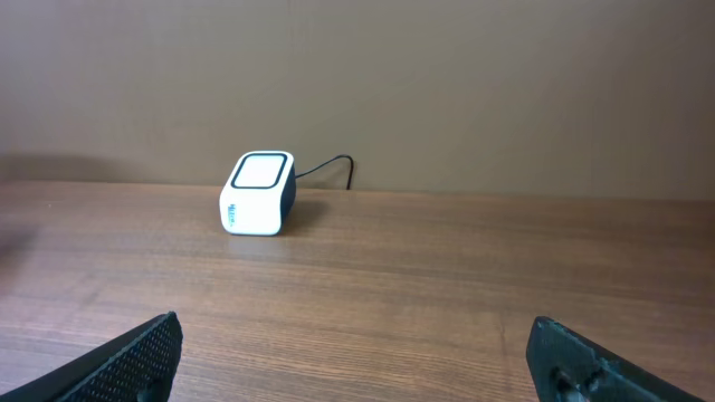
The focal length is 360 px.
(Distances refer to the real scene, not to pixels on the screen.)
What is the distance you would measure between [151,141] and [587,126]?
746 millimetres

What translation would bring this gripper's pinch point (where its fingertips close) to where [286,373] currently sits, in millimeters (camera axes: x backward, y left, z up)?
(-209, 57, -112)

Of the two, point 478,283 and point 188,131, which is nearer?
point 478,283

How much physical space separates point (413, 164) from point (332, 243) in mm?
215

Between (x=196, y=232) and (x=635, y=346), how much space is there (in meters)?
0.531

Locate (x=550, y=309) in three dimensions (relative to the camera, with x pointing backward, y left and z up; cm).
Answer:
(-35.9, -19.5, -11.0)

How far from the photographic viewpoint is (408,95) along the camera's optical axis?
0.561 m

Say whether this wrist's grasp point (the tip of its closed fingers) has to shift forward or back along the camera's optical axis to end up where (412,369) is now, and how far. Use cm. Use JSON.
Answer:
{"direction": "forward", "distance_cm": 20.8}

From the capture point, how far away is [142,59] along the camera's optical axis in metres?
0.614

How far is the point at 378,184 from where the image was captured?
2.094 ft

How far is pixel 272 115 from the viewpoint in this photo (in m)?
0.617

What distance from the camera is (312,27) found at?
1.779ft

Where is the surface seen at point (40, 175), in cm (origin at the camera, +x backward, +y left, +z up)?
(-77.1, 67.3, 5.1)

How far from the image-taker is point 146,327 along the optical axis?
0.268 ft

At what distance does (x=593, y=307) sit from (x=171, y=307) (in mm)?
435

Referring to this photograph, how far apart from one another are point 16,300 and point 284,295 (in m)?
0.306

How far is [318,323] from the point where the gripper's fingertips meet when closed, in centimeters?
27.7

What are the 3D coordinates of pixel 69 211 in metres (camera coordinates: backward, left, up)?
(-0.616, 0.488, -0.020)

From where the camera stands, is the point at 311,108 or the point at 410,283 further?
the point at 311,108

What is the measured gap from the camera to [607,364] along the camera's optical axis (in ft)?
0.219

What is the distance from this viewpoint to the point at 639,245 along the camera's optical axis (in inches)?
17.84

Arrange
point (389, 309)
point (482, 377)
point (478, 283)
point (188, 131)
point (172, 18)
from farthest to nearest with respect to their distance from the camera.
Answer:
point (188, 131), point (172, 18), point (478, 283), point (389, 309), point (482, 377)

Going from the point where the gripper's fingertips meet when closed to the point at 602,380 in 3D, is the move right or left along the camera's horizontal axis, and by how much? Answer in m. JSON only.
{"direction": "right", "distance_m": 0.047}

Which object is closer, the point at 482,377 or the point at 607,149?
the point at 482,377

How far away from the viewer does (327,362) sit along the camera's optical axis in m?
0.313

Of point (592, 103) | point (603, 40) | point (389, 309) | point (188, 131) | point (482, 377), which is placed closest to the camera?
point (482, 377)

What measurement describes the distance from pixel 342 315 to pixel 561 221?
0.351 meters
